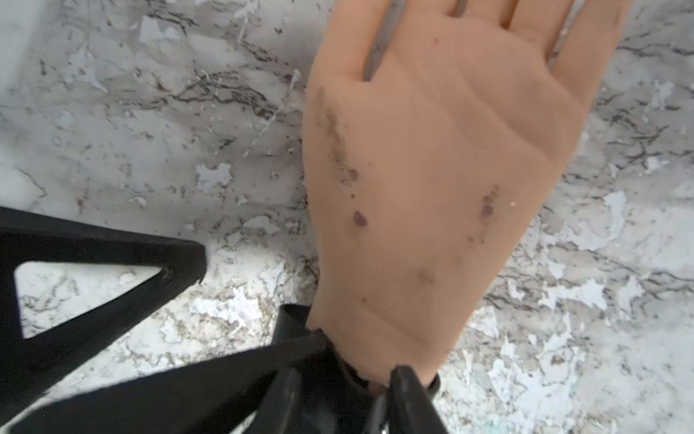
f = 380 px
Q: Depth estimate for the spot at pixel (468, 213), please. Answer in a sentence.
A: Looking through the camera, the spot at pixel (468, 213) is about 11.8 cm away.
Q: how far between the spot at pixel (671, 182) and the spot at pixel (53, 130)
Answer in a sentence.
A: The spot at pixel (671, 182) and the spot at pixel (53, 130) are 25.6 cm apart.
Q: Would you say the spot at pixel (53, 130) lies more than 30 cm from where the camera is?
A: no
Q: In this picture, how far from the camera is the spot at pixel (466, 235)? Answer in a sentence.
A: From the look of it, the spot at pixel (466, 235) is 11.9 cm from the camera.
